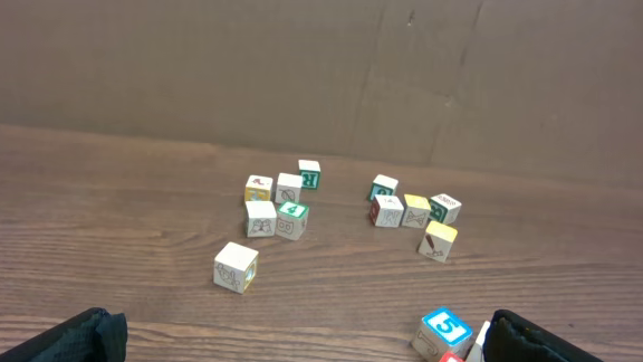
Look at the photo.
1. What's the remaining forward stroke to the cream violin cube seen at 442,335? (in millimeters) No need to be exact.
134
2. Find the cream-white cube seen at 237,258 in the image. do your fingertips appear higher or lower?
lower
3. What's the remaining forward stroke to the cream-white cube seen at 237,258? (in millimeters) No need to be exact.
197
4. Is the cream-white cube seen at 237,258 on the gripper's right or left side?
left
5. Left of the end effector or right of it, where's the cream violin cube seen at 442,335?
right
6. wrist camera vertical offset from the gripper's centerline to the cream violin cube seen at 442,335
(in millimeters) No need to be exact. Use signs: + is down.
142
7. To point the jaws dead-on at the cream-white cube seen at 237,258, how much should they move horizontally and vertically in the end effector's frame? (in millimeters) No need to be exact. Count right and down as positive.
(-48, 115)
